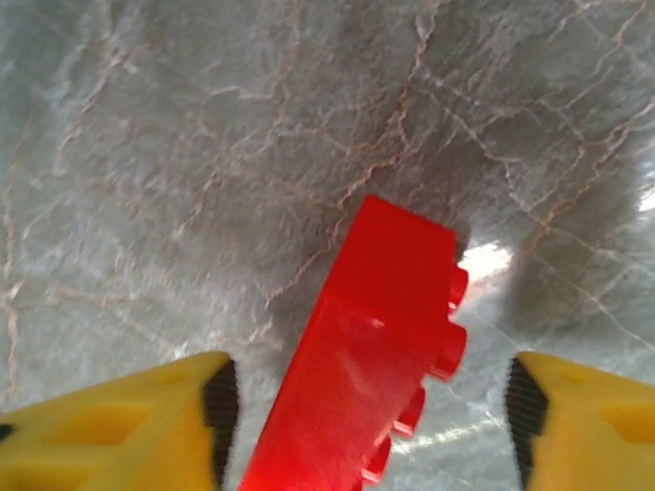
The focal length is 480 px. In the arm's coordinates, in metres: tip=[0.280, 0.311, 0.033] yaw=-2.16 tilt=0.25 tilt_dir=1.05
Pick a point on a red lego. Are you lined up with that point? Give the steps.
Red lego: at (381, 331)
Spot straight below the gripper: (373, 373)
Offset right in the image ≈ 0.006 m
Offset up in the image ≈ 0.026 m
Image right, in the arm's axes = (cos(yaw), sin(yaw)) = (cos(-2.16), sin(-2.16)) = (-0.556, -0.831)
Image up, in the arm's axes = (-sin(yaw), cos(yaw)) = (0.831, -0.556)
Move = offset right · image right + offset up · image up = 0.006 · (-0.556, -0.831) + 0.026 · (0.831, -0.556) = (0.018, -0.019) m
Goal = tip + move = (0.280, 0.311) + (0.018, -0.019) = (0.298, 0.292) m
Distance to move = √(0.018² + (-0.019)²) = 0.026 m
Lined up (within 0.02 m)? 0.026 ≥ 0.02, so no
